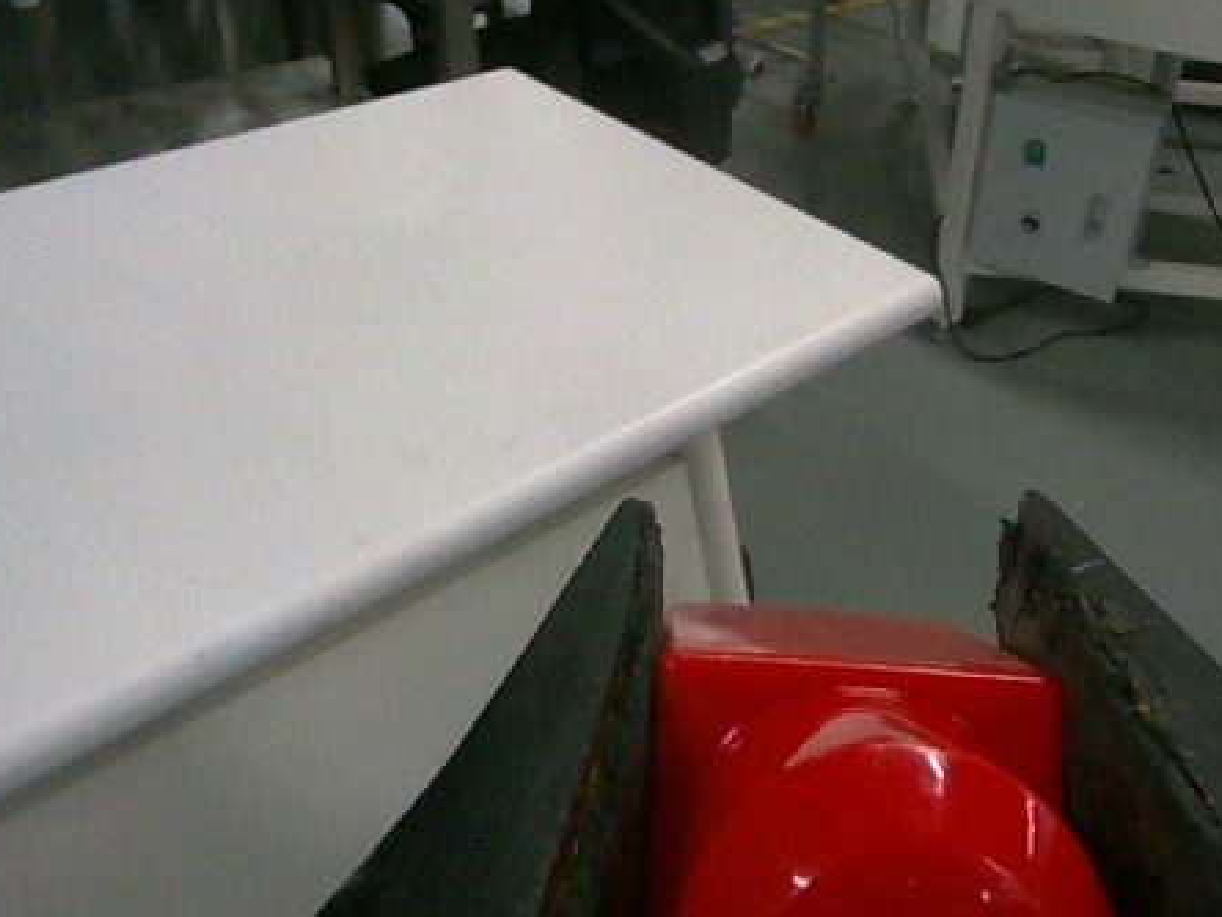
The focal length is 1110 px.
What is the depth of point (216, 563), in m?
0.458
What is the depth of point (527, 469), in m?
0.514
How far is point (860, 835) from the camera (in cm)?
6.6
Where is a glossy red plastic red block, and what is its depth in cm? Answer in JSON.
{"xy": [862, 780], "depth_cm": 6.9}
